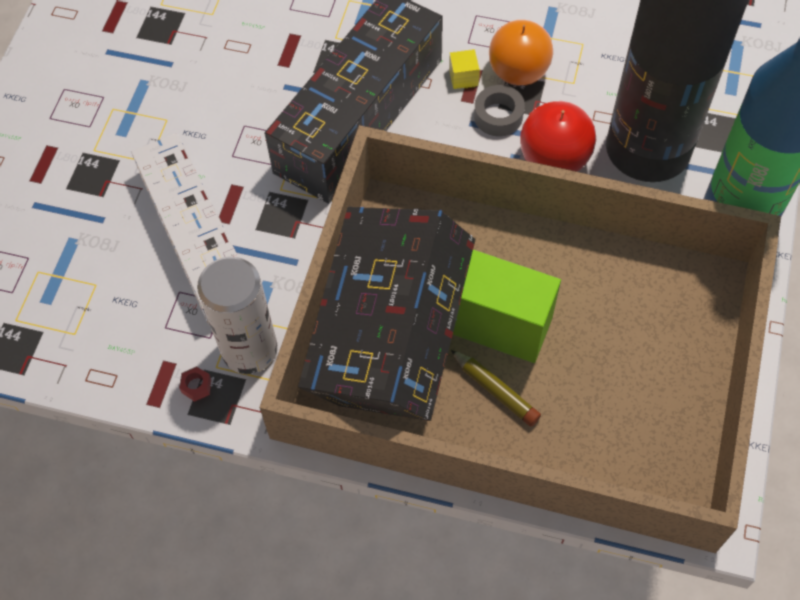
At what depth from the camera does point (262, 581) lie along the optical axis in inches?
66.93

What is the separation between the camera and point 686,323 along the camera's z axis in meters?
1.062

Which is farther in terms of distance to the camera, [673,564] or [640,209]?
[640,209]

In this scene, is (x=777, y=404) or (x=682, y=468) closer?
(x=682, y=468)

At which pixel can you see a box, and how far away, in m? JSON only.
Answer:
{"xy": [183, 206], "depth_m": 1.090}

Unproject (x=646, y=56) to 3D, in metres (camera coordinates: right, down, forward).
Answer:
(0.216, -0.213, 0.994)

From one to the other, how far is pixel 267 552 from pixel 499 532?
0.354 meters

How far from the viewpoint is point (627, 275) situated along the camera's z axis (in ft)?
3.567

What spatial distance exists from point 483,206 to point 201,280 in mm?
317

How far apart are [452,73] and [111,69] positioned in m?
0.366

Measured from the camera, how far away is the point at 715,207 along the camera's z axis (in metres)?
1.036

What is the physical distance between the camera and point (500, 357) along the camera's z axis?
1050 millimetres

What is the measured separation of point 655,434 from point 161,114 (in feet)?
1.963

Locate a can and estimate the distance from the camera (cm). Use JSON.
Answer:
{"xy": [238, 314], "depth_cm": 94.0}

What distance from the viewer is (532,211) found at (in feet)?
3.659

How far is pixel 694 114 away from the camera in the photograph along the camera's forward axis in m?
1.047

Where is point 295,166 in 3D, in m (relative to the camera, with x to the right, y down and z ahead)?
(-0.102, -0.130, 1.108)

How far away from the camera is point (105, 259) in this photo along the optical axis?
1.109 metres

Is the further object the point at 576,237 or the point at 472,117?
the point at 472,117
